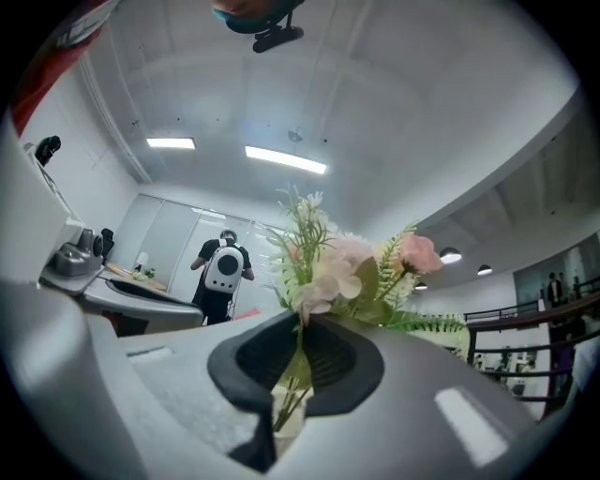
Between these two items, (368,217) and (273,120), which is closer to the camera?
(273,120)

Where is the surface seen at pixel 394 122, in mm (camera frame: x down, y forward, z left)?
(-1897, 1648, -1494)

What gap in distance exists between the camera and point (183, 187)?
8.843 ft

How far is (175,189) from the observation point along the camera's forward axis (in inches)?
103.91

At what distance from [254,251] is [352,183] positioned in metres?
2.493

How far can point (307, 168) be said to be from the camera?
1.919 meters

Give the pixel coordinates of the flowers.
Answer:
[342, 267]

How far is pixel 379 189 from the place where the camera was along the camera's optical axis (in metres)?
2.457

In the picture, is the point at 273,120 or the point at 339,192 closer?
the point at 273,120

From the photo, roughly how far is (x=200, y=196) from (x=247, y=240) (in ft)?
5.312

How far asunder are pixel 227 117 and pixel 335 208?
2982 mm

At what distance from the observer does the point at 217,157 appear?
273.5cm

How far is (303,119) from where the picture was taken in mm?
1972

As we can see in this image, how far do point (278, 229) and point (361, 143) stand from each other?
225.8 centimetres

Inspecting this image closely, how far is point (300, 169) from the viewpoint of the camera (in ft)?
9.245

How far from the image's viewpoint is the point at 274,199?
3.056 m

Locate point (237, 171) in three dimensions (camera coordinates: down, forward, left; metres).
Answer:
(-1.626, 3.001, 1.520)
